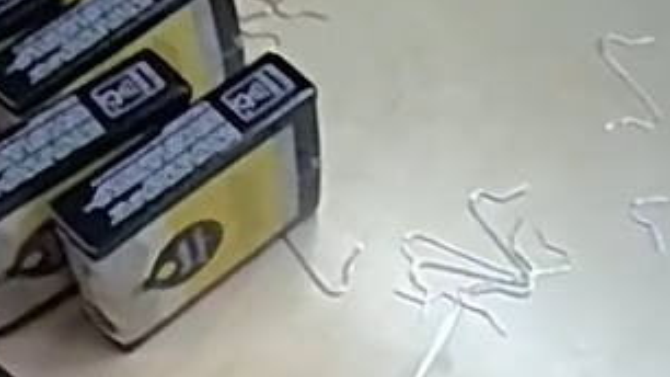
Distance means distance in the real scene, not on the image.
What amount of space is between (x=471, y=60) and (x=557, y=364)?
0.341ft

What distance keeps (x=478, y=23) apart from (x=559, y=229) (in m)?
0.077

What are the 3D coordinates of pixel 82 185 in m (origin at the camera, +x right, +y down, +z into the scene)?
(-0.061, -0.001, 0.298)

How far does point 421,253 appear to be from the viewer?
0.354 meters

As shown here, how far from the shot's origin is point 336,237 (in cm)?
35.5

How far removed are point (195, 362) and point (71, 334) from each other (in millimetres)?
37

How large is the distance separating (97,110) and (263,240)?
0.065m

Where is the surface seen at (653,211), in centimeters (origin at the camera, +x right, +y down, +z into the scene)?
(9.3, 0.7, 36.5)

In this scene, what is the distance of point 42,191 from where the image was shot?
0.303 metres

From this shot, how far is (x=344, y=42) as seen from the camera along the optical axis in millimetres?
392

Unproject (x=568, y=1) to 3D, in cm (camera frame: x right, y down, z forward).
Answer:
(7.5, -6.0, 40.5)

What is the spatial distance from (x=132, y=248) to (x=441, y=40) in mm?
139

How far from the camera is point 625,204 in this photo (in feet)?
1.200

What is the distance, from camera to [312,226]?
1.168ft

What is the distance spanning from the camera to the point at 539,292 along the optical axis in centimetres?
35.1

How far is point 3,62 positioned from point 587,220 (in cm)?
17.0

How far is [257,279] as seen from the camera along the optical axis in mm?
349

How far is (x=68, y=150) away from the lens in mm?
307
